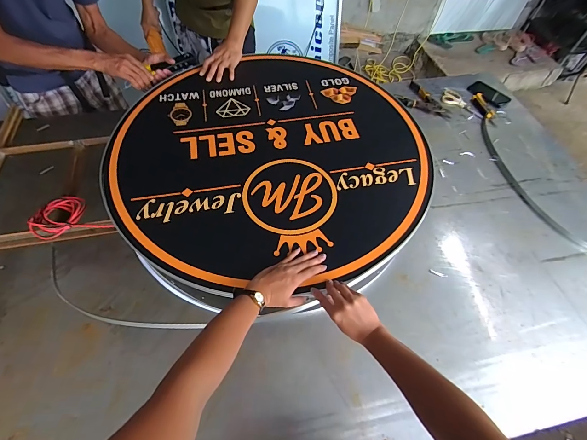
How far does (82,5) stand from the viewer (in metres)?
1.018

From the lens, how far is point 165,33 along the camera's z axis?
5.607ft

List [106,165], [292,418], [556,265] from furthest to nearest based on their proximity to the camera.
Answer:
[556,265] → [106,165] → [292,418]

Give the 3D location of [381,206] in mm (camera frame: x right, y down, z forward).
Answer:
(226, -35, 763)

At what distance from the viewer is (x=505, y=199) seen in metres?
1.004

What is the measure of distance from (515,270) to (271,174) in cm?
75.6

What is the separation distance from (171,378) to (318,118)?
0.797m

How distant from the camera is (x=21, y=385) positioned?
0.646 metres

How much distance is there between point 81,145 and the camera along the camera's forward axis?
3.008ft

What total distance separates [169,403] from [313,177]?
59.8 cm

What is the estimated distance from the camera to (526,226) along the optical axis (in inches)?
37.31

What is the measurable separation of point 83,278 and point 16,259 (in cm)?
20.0

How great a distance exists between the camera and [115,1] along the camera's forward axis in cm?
168.7

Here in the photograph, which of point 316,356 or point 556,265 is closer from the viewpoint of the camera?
point 316,356

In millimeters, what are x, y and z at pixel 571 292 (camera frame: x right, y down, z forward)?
(779, 203, 834)

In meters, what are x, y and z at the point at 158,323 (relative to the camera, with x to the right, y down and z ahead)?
(-0.333, 0.256, 0.738)

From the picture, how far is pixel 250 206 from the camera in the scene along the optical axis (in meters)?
0.730

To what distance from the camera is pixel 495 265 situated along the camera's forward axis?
34.49 inches

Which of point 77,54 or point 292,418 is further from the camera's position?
point 77,54

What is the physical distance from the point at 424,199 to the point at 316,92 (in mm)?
507

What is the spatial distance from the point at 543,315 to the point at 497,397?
27.2cm

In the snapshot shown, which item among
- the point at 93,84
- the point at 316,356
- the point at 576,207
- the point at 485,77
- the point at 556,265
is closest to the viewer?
the point at 316,356

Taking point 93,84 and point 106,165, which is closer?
point 106,165
